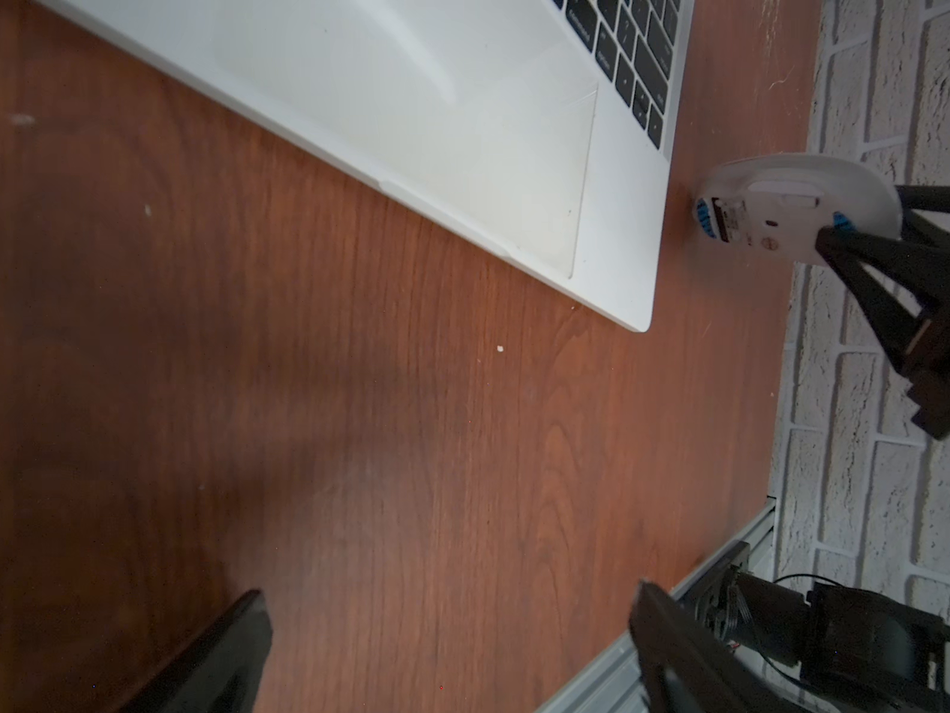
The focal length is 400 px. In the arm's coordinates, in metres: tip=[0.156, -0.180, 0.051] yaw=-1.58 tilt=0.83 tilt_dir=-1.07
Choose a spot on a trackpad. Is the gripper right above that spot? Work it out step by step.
Trackpad: at (454, 91)
Going straight down, the gripper lands at: (365, 537)
Gap right in the picture: about 0.030 m
Gap up in the picture: about 0.127 m
Picture right, in the arm's axes = (cos(yaw), sin(yaw)) = (cos(-1.58), sin(-1.58)) = (-0.009, -1.000)
Picture up, in the arm's axes = (-sin(yaw), cos(yaw)) = (1.000, -0.009)
Move = gap right * picture right + gap up * picture up = 0.030 * (-0.009, -1.000) + 0.127 * (1.000, -0.009) = (0.127, -0.031) m
New position = tip + move = (0.156, -0.180) + (0.127, -0.031) = (0.283, -0.211) m
Length of the move = sqrt(0.127^2 + (-0.031)^2) = 0.131 m
Lined up (within 0.02 m)? 0.131 >= 0.02, so no
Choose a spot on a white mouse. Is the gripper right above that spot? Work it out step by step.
White mouse: at (770, 198)
Going straight down, the gripper lands at: (365, 537)
Gap right in the picture: about 0.242 m
Gap up in the picture: about 0.129 m
Picture right, in the arm's axes = (cos(yaw), sin(yaw)) = (cos(-1.58), sin(-1.58)) = (-0.009, -1.000)
Picture up, in the arm's axes = (-sin(yaw), cos(yaw)) = (1.000, -0.009)
Move = gap right * picture right + gap up * picture up = 0.242 * (-0.009, -1.000) + 0.129 * (1.000, -0.009) = (0.127, -0.243) m
New position = tip + move = (0.156, -0.180) + (0.127, -0.243) = (0.283, -0.423) m
Length of the move = sqrt(0.127^2 + (-0.243)^2) = 0.274 m
Lined up (within 0.02 m)? 0.274 >= 0.02, so no
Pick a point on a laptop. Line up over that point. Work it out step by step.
Laptop: at (498, 111)
Going straight down, the gripper lands at: (365, 537)
Gap right in the picture: about 0.051 m
Gap up in the picture: about 0.128 m
Picture right, in the arm's axes = (cos(yaw), sin(yaw)) = (cos(-1.58), sin(-1.58)) = (-0.009, -1.000)
Picture up, in the arm's axes = (-sin(yaw), cos(yaw)) = (1.000, -0.009)
Move = gap right * picture right + gap up * picture up = 0.051 * (-0.009, -1.000) + 0.128 * (1.000, -0.009) = (0.128, -0.052) m
New position = tip + move = (0.156, -0.180) + (0.128, -0.052) = (0.284, -0.232) m
Length of the move = sqrt(0.128^2 + (-0.052)^2) = 0.138 m
Lined up already (within 0.02 m)? 0.138 >= 0.02, so no
